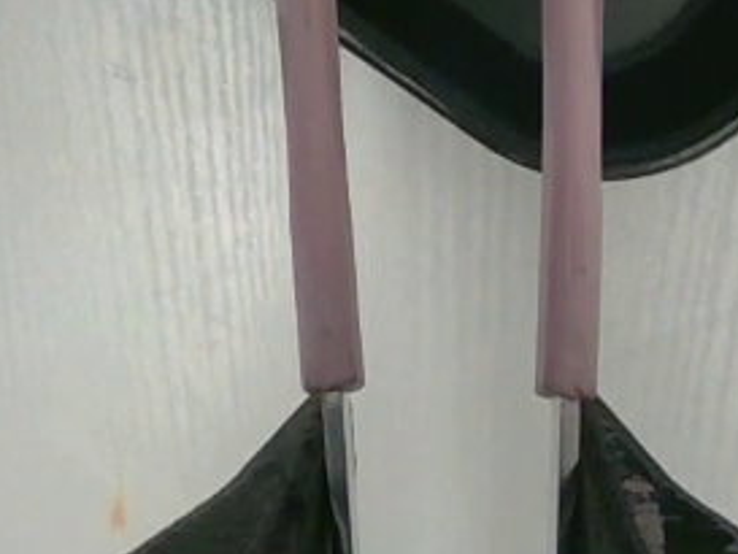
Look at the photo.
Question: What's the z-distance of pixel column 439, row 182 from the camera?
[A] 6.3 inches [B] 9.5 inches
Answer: B

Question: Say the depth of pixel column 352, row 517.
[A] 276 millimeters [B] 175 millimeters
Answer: A

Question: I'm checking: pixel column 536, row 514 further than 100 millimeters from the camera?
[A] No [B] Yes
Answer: B

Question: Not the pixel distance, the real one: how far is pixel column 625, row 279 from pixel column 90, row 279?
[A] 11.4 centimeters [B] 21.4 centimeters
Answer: A

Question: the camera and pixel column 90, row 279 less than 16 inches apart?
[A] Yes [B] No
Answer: A

